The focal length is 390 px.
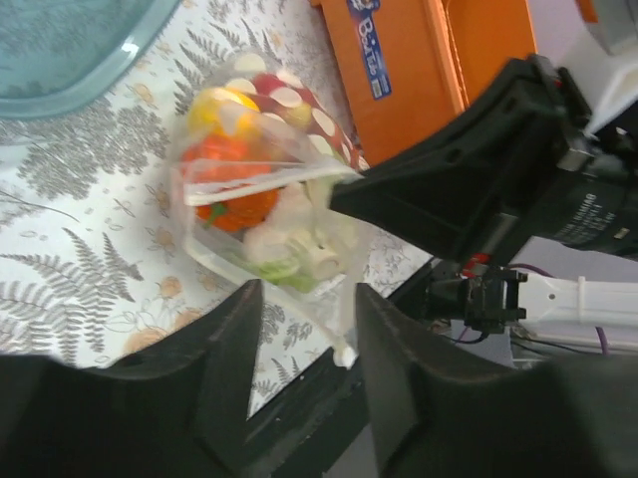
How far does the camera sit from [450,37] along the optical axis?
60.2 centimetres

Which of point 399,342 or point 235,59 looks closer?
point 399,342

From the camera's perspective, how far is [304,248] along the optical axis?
311 millimetres

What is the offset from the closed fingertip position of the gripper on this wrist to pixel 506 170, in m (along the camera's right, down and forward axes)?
(0.092, -0.051, 0.030)

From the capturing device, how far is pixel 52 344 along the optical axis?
0.933 ft

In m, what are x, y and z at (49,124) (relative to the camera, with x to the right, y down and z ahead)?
(-0.199, -0.089, 0.293)

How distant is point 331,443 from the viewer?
0.459 m

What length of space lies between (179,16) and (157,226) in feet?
0.675

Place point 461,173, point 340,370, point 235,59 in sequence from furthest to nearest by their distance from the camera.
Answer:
point 340,370 → point 235,59 → point 461,173

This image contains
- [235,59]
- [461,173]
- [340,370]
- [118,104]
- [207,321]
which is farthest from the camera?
[340,370]

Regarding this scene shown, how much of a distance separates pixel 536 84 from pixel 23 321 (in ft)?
1.132

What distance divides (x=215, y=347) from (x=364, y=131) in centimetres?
44.4

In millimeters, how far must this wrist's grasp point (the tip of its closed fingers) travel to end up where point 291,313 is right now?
292

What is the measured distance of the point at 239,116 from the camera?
0.959 feet

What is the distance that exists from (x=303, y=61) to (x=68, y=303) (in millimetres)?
368

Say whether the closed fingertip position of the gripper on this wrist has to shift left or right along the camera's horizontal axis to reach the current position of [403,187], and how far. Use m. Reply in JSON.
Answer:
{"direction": "right", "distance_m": 0.051}

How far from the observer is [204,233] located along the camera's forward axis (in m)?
0.310

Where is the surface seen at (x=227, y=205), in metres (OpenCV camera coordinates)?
(-0.063, -0.028, 0.296)

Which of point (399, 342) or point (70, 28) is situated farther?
point (70, 28)

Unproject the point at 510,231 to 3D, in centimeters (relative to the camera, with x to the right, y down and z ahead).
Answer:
(9.9, -0.6, 19.2)

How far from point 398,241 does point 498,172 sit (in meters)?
0.396

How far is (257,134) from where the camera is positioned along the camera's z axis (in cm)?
28.5

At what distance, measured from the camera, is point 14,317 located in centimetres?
27.1

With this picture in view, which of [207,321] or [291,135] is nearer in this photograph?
[207,321]

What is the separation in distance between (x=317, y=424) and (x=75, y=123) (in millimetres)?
386

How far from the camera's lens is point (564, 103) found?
0.172 metres

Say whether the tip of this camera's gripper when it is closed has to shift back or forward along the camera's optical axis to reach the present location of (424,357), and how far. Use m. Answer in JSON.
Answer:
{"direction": "back", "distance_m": 0.072}
